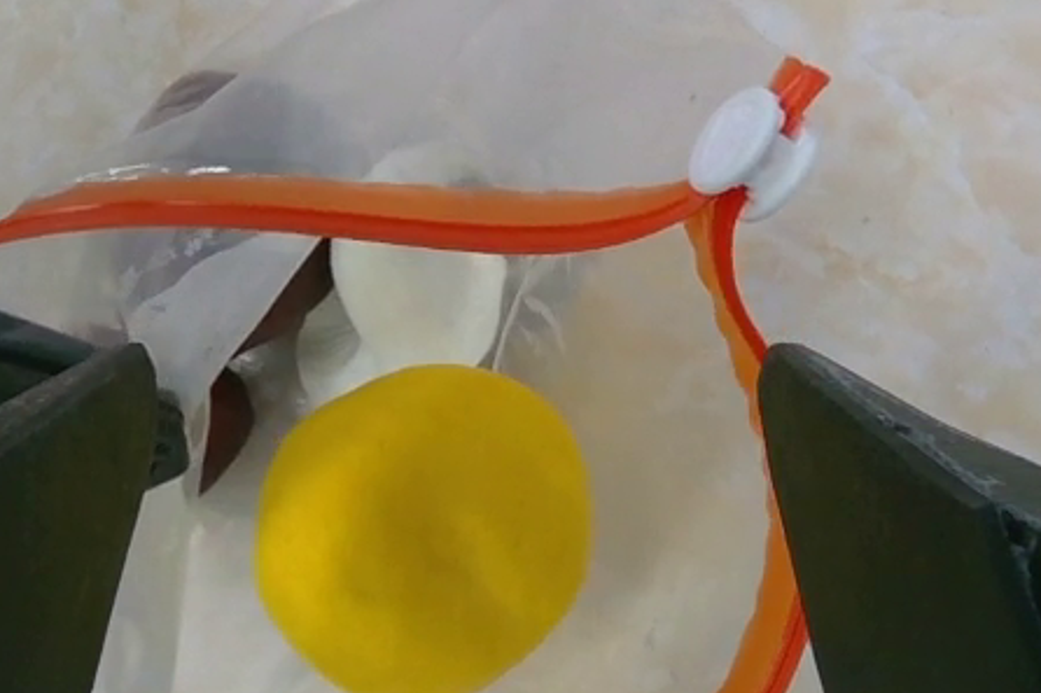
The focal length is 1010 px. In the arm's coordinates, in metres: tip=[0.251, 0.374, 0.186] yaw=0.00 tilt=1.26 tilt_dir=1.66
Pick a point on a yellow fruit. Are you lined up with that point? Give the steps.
Yellow fruit: pixel (423, 516)
Where the gripper would land if lowered vertically: (558, 453)
Offset right in the picture ≈ -0.025 m
Offset up in the picture ≈ -0.015 m
Picture right, in the arm's axes = (cos(yaw), sin(yaw)) = (cos(0.00), sin(0.00)) = (1.000, 0.000)
Picture up, in the arm's axes = (-sin(yaw), cos(yaw)) = (0.000, 1.000)
Move = offset right × picture right + offset up × picture up = -0.025 × (1.000, 0.000) + (-0.015) × (0.000, 1.000) = (-0.025, -0.015) m
Goal = tip + move = (0.251, 0.374) + (-0.025, -0.015) = (0.226, 0.359) m
Length of the move = √((-0.025)² + (-0.015)²) = 0.029 m
Lined up (within 0.02 m)? 0.029 ≥ 0.02, so no
